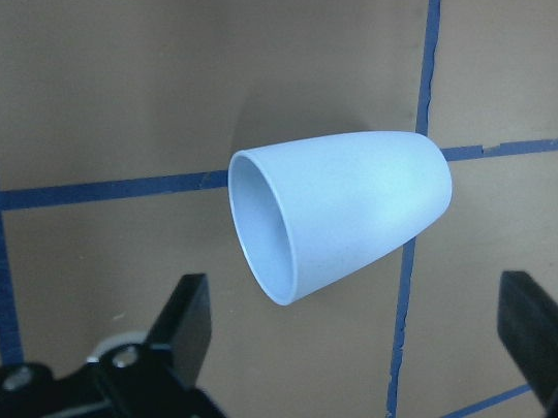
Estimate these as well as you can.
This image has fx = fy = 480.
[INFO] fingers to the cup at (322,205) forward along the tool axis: 5.8 centimeters.
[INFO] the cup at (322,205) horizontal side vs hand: Left.
